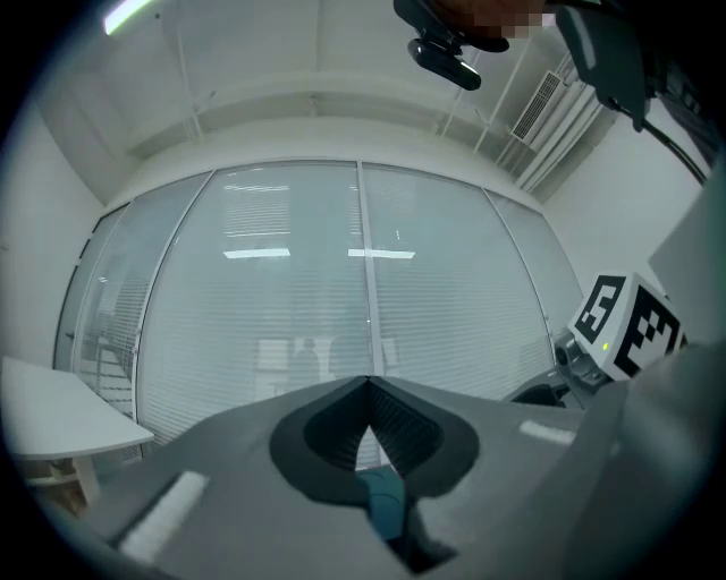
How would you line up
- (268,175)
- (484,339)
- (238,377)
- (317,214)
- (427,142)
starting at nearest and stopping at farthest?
1. (238,377)
2. (484,339)
3. (317,214)
4. (268,175)
5. (427,142)

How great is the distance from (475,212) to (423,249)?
62.2cm

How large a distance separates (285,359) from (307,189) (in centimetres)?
85.5

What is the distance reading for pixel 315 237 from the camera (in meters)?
0.718

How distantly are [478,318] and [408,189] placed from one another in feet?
2.758

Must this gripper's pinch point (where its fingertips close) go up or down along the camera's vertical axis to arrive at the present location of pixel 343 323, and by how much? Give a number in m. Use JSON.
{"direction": "down", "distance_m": 0.060}

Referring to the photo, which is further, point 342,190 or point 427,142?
point 427,142

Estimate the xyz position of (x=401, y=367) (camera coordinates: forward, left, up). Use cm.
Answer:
(56.0, -12.7, -26.6)

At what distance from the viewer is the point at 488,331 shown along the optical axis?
2.161 feet

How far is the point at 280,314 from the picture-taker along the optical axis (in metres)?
0.570

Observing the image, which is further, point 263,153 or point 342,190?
point 263,153

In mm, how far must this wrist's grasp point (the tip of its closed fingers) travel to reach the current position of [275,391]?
541

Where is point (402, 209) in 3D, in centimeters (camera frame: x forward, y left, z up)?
(87.1, -20.5, 45.2)

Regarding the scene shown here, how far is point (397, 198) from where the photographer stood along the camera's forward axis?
0.901 metres

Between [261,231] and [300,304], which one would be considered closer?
[300,304]

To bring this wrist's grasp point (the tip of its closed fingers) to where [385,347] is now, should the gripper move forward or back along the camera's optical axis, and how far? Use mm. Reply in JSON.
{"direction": "forward", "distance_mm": 471}

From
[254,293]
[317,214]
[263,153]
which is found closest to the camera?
[254,293]

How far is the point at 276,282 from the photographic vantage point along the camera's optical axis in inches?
24.05

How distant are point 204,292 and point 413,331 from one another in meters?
0.843

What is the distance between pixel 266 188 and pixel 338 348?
0.945m

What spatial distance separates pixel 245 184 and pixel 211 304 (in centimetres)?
76.1

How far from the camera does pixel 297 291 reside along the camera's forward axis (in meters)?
0.611

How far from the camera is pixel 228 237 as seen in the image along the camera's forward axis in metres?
0.654

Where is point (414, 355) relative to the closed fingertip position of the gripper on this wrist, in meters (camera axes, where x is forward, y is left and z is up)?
(0.474, -0.173, -0.177)

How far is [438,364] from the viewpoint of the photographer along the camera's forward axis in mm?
580

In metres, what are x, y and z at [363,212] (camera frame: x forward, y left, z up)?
(0.807, 0.005, 0.395)

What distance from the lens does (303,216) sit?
75.5 centimetres
